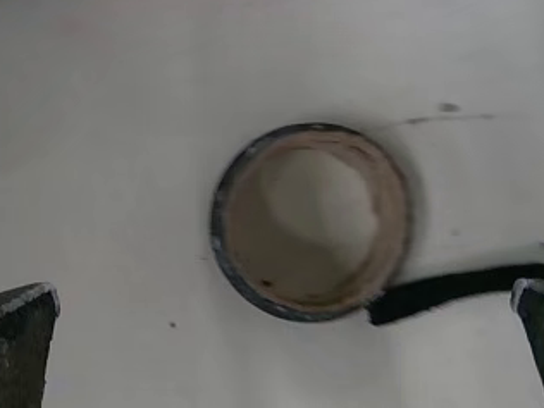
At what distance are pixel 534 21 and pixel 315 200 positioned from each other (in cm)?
6.6

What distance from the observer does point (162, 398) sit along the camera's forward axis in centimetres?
14.8

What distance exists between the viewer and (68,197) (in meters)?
0.15

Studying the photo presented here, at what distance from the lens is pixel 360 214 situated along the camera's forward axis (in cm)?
15.8

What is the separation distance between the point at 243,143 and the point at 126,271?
38 mm

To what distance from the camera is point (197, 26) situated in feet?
0.50

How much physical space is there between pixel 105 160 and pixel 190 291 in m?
0.03

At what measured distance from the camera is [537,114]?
0.544 feet

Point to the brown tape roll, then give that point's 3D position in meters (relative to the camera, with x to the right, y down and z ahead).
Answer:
(310, 222), at (0.009, 0.004, 0.156)

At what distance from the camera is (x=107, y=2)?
149 mm

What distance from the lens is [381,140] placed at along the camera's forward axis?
16.0 centimetres

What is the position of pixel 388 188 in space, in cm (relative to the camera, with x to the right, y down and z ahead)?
(2.6, -0.3, 15.9)

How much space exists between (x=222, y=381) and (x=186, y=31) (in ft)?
0.26

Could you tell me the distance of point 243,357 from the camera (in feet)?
0.50

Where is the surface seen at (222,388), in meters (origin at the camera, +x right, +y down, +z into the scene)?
(-0.011, 0.042, 0.151)
